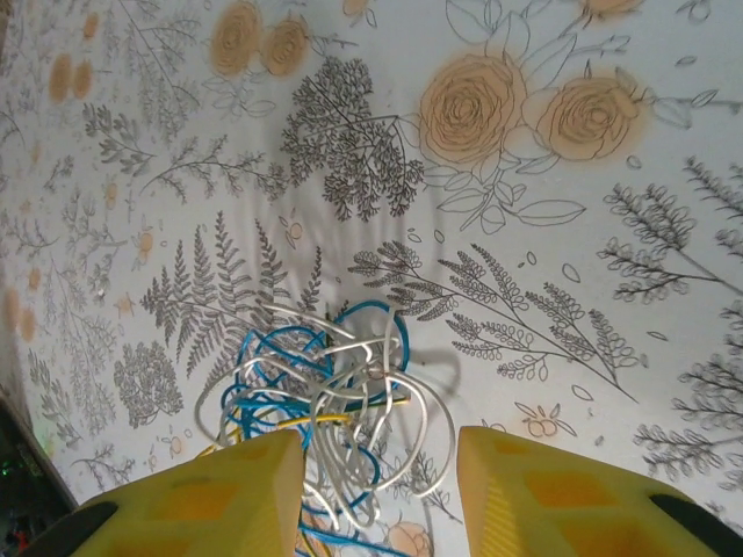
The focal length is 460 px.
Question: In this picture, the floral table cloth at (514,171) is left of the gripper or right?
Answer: Right.

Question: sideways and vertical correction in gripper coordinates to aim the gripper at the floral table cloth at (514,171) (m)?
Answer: Right by 0.047 m, up by 0.040 m.

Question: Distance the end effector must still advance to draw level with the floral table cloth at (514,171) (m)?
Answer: ~0.083 m.

